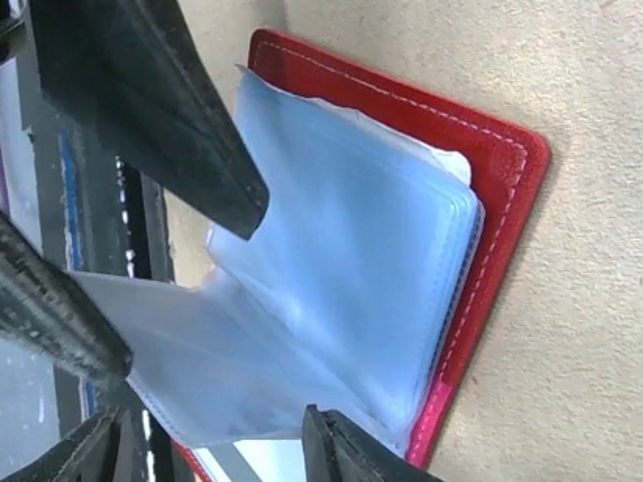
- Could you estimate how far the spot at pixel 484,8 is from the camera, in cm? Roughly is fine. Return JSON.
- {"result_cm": 15}
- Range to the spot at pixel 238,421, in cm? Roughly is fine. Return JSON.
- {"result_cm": 15}
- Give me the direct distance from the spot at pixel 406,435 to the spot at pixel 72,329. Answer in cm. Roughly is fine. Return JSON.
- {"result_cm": 8}
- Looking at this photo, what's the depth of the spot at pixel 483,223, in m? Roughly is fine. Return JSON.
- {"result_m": 0.15}
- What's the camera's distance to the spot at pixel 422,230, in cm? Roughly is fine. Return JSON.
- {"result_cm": 15}
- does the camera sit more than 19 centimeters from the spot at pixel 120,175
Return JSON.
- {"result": true}
